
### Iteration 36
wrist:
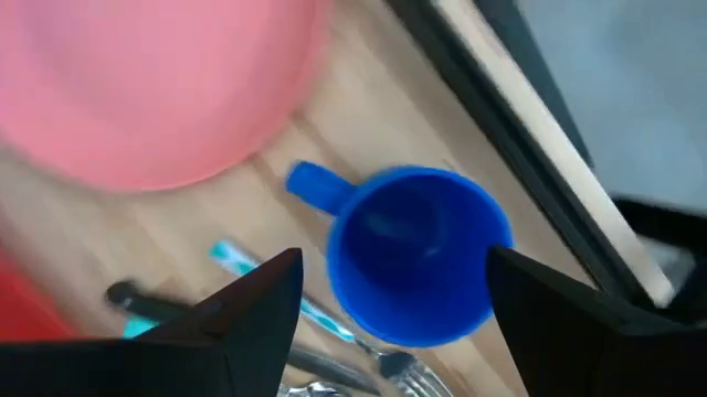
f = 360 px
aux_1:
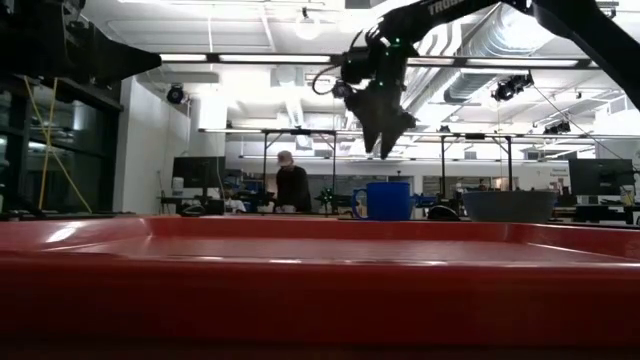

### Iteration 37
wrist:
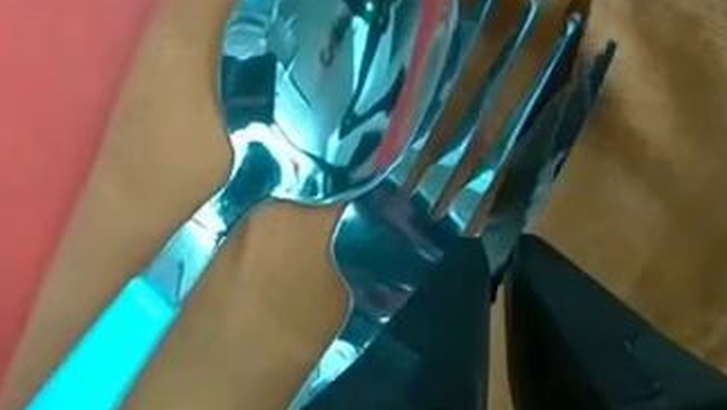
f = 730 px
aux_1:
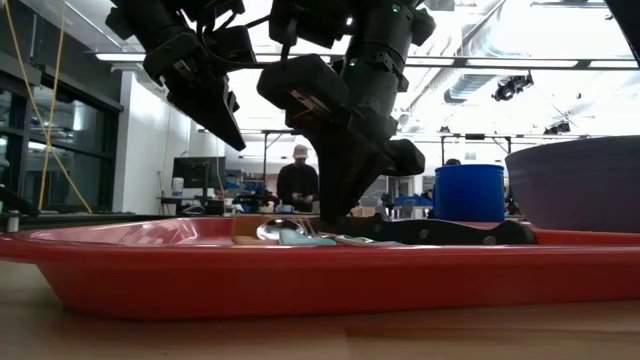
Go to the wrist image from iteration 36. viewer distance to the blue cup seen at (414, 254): 251 mm
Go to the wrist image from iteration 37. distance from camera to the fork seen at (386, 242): 126 mm
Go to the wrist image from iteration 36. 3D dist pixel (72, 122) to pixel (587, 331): 309 mm
